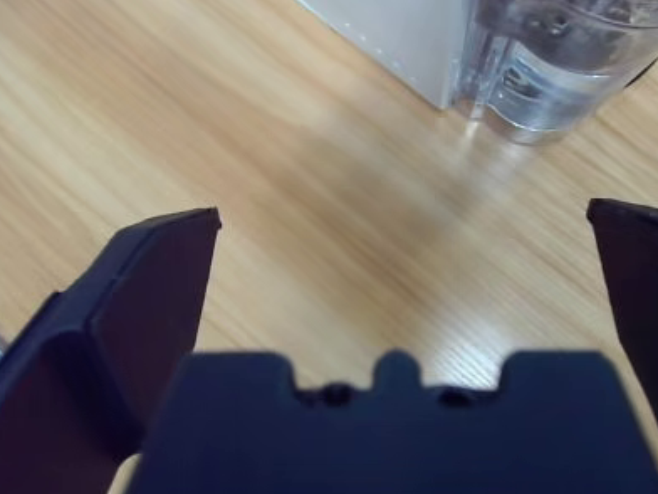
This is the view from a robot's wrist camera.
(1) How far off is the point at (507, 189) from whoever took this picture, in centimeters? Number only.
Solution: 27.7
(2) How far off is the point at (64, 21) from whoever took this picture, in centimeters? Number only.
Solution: 33.1
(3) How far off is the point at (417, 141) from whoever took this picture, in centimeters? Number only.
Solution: 28.8
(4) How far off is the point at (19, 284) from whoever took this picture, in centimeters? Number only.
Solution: 32.5
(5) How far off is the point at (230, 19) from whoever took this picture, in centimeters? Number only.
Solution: 31.2
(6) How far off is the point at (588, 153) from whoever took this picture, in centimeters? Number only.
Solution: 27.0
